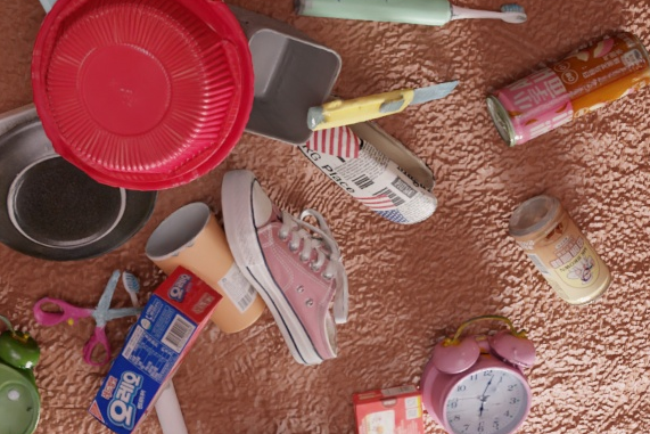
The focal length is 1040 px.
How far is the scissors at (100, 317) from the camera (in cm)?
107.9
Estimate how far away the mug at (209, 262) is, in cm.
105.1
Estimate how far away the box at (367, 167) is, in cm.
101.5
